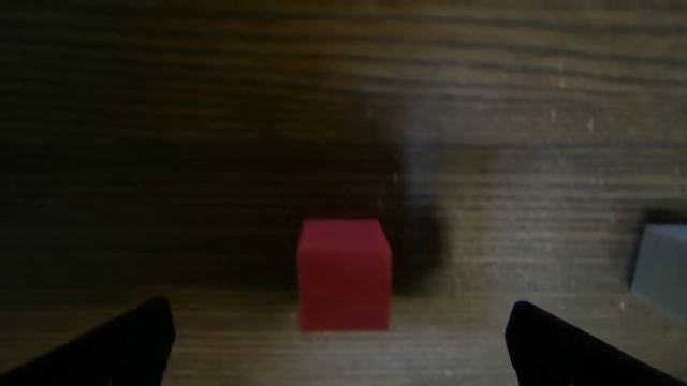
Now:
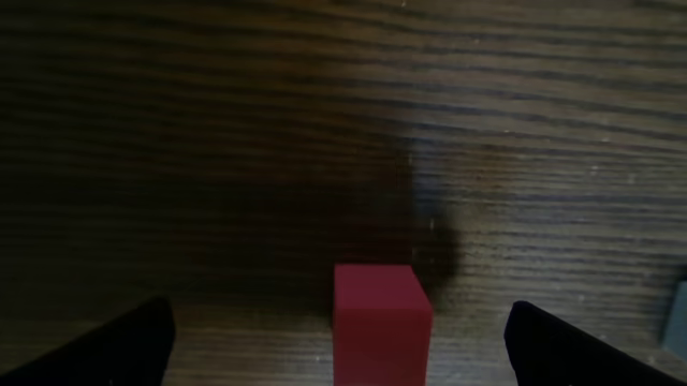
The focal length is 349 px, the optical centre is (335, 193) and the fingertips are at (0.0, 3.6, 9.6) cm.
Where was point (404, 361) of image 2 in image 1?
[367, 304]
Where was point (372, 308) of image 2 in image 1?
[333, 251]
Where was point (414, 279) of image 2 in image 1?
[380, 231]
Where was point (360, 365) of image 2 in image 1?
[324, 307]
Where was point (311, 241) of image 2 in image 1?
[280, 199]
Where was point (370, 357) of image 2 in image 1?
[335, 300]
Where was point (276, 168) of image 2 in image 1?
[240, 128]
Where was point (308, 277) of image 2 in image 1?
[279, 234]
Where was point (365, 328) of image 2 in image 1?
[327, 271]
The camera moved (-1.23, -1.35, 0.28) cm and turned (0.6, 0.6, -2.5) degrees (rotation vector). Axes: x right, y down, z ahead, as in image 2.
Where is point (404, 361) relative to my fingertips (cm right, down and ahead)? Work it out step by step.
Match in image 1: (367, 304)
Lens distortion: small
Without the rotation = (367, 304) rotated by (-0.6, -0.6, 2.5) degrees = (358, 309)
Shift in y = 309 - 361 = -52 px
Pixels from centre = 309 - 193 = 116 px
Depth = (focal length × move down - pixels from centre × move ahead) / shift = (349 × (-1.35) - 116 × 0.28) / (-52) = (-471.15 - 32.48) / (-52) = -503.63 / (-52) = 9.7 cm
Right of the camera = (x - centre x) × depth / focal length = (404 - 335) × 9.7 / 349 = 1.9 cm
Down from the camera = (y - centre y) × depth / focal length = (361 - 193) × 9.7 / 349 = 4.7 cm
From the fingertips = (right, down, depth) - fingertips = (1.9, 4.7, 9.7) - (0.0, 3.6, 9.6) = (1.9, 1.1, 0.1) cm
Would closing now pinch that exact spot? maybe
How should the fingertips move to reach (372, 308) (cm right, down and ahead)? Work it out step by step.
Match in image 1: (333, 251)
Lens distortion: small
Without the rotation = (333, 251) rotated by (-0.6, -0.6, 2.5) degrees = (327, 255)
Shift in y = 255 - 308 = -53 px
Pixels from centre = 255 - 193 = 62 px
Depth = (focal length × move down - pixels from centre × move ahead) / shift = (349 × (-1.35) - 62 × 0.28) / (-53) = (-471.15 - 17.36) / (-53) = -488.51 / (-53) = 9.2 cm
Right of the camera = (x - centre x) × depth / focal length = (372 - 335) × 9.2 / 349 = 1.0 cm
Down from the camera = (y - centre y) × depth / focal length = (308 - 193) × 9.2 / 349 = 3.0 cm
From the fingertips = (right, down, depth) - fingertips = (1.0, 3.0, 9.2) - (0.0, 3.6, 9.6) = (1.0, -0.6, -0.4) cm
Would closing now pinch that exact spot? yes
